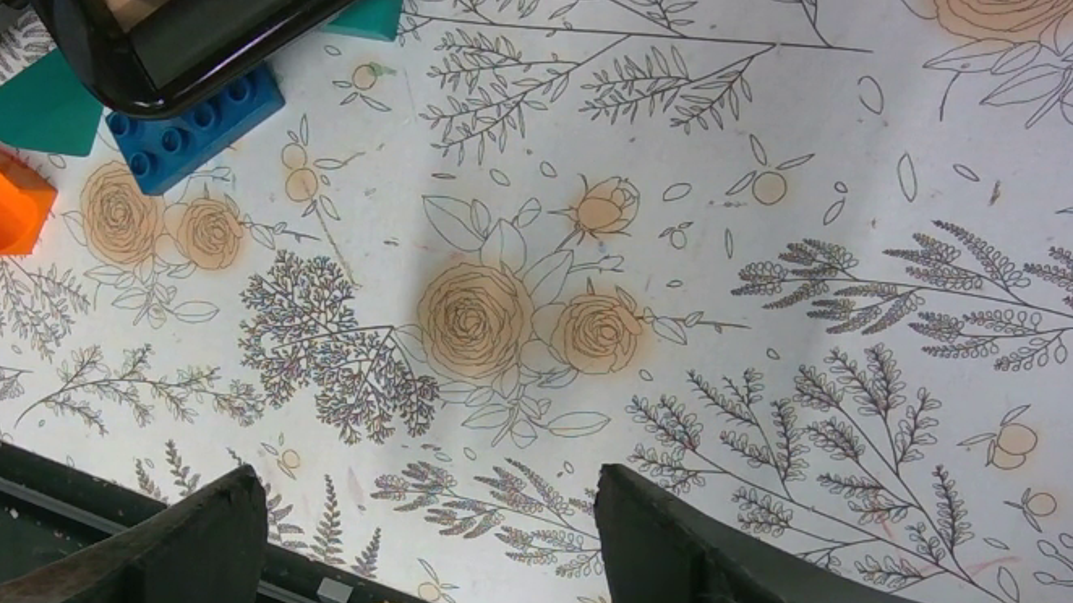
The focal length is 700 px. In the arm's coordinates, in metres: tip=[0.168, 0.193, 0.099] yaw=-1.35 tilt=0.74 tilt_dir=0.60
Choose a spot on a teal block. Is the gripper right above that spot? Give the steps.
Teal block: pixel (39, 112)
Going straight down, the gripper lands at: (524, 396)
Gap right in the picture ≈ -0.173 m
Gap up in the picture ≈ 0.100 m
Picture right, in the arm's axes = (cos(yaw), sin(yaw)) = (cos(-1.35), sin(-1.35)) = (0.219, -0.976)
Picture up, in the arm's axes = (-sin(yaw), cos(yaw)) = (0.976, 0.219)
Move = gap right · picture right + gap up · picture up = -0.173 · (0.219, -0.976) + 0.100 · (0.976, 0.219) = (0.060, 0.191) m
Target = tip + move = (0.168, 0.193) + (0.060, 0.191) = (0.228, 0.384) m
Length of the move = √(0.060² + 0.191²) = 0.200 m
Lined up (within 0.02 m)? 0.200 ≥ 0.02, so no
